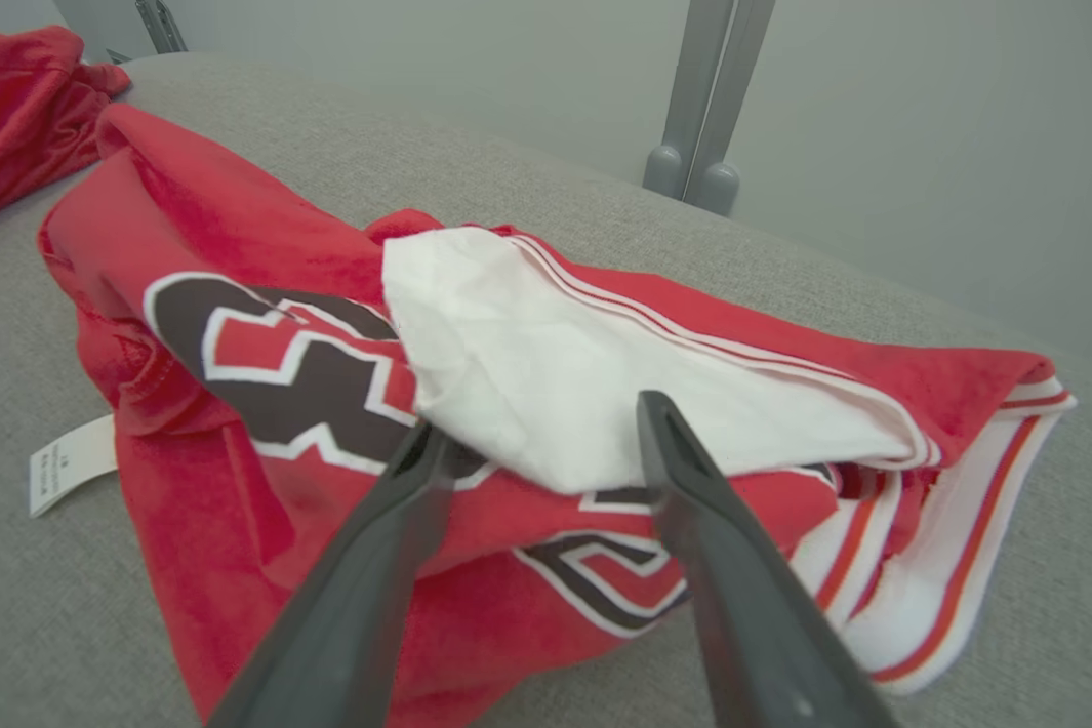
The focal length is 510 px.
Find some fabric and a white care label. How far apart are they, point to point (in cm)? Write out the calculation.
Fabric: at (22, 644), depth ≈ 13.9 cm
White care label: at (76, 457), depth ≈ 16.7 cm
Offset across the image ≈ 5.0 cm
Depth offset = 16.7 - 13.9 = 2.8 cm
Total distance = √(offset across the image² + depth offset²) = √(5.0² + 2.8²) = 5.7 cm
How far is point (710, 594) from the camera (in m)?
0.069
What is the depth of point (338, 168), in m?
0.286
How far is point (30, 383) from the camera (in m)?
0.192
